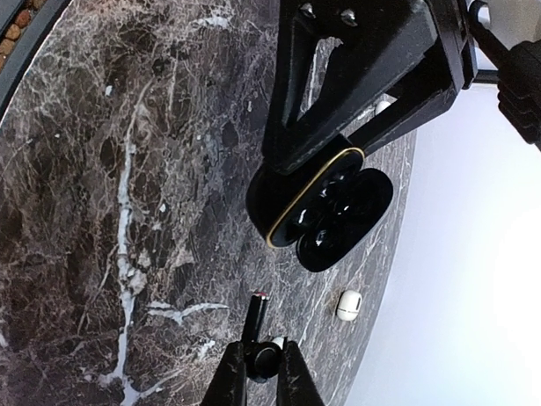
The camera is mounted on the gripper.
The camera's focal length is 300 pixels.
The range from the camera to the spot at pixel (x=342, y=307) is 0.39 metres.
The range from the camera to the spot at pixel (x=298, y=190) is 0.11 metres.
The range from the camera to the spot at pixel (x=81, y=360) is 0.13 metres.
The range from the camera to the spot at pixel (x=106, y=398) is 0.14 metres.
